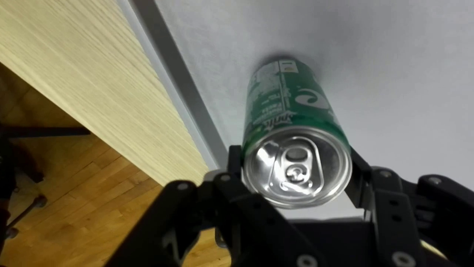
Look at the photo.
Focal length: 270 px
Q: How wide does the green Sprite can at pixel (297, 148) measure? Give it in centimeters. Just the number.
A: 5.1
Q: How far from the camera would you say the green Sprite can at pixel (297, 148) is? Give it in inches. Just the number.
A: 5.4
